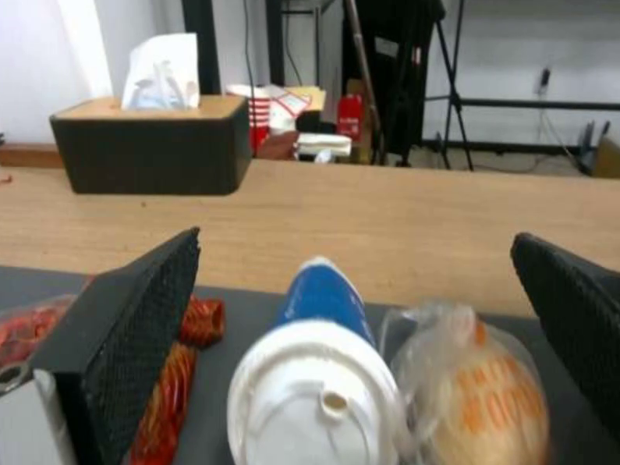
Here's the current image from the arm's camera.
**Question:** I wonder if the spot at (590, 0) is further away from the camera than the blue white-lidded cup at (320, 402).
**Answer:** yep

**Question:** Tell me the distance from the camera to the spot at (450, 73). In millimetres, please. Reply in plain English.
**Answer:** Judging by eye, the spot at (450, 73) is 1826 mm from the camera.

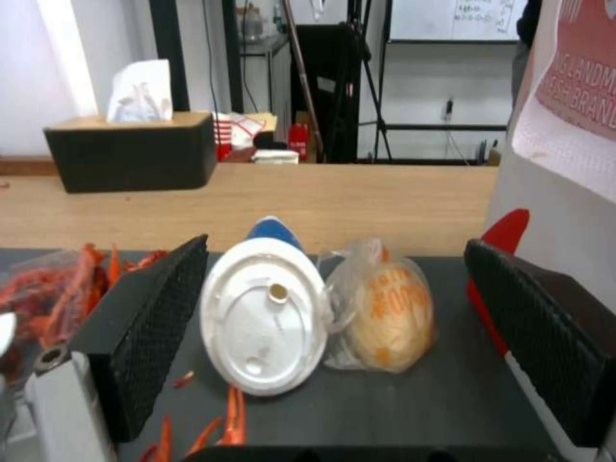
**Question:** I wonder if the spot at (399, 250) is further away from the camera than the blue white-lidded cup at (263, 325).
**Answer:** yep

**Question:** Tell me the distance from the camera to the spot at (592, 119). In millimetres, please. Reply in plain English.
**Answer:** Judging by eye, the spot at (592, 119) is 154 mm from the camera.

